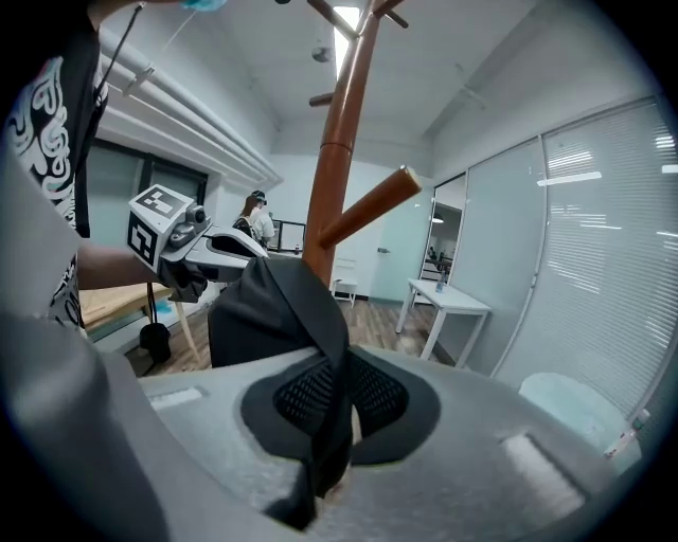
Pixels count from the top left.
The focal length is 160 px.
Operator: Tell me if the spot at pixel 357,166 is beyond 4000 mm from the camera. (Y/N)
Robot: N
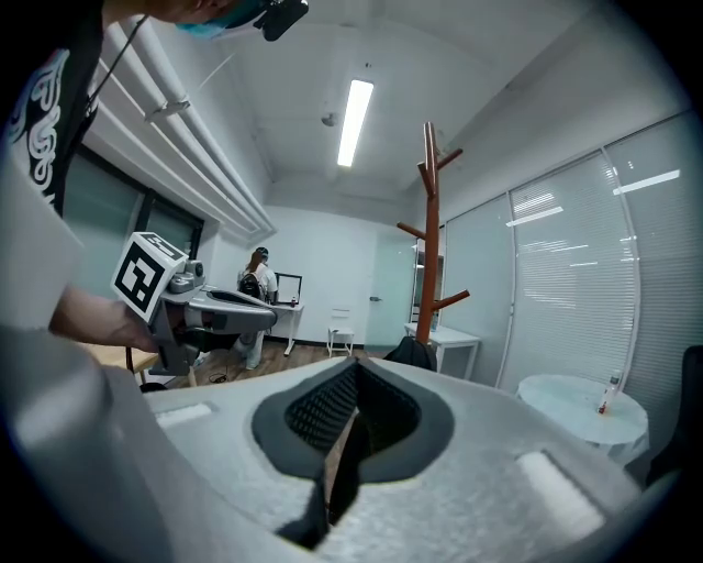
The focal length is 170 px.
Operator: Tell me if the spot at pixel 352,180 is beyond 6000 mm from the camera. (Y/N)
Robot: N
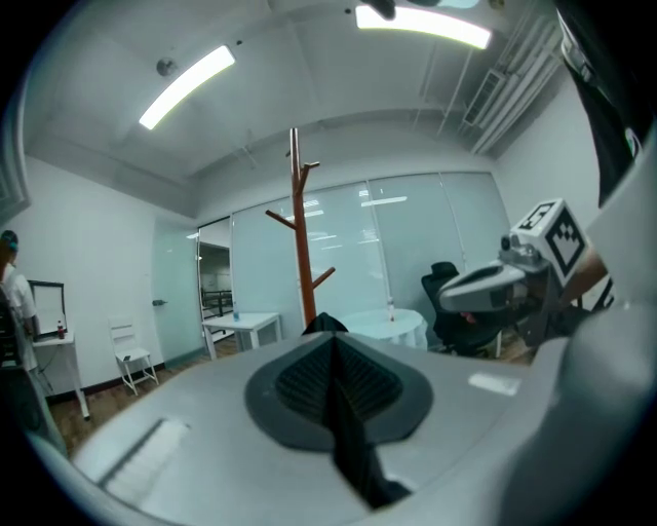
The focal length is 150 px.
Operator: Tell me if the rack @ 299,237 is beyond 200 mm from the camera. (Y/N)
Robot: Y
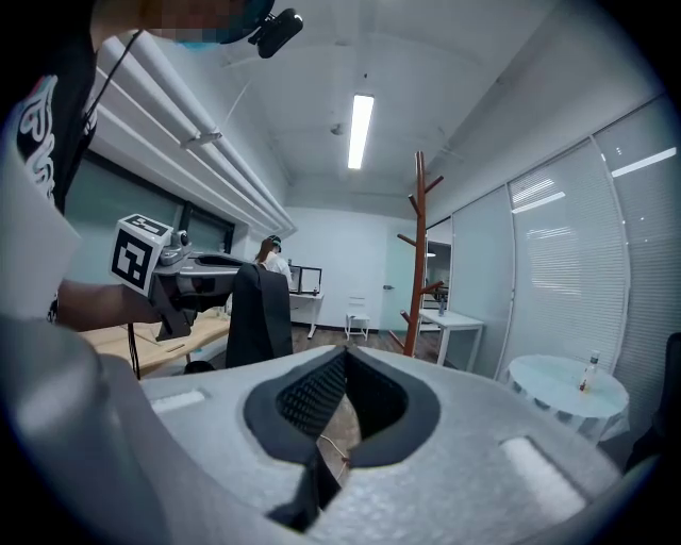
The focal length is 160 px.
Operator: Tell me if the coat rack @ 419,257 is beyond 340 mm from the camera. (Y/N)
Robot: Y
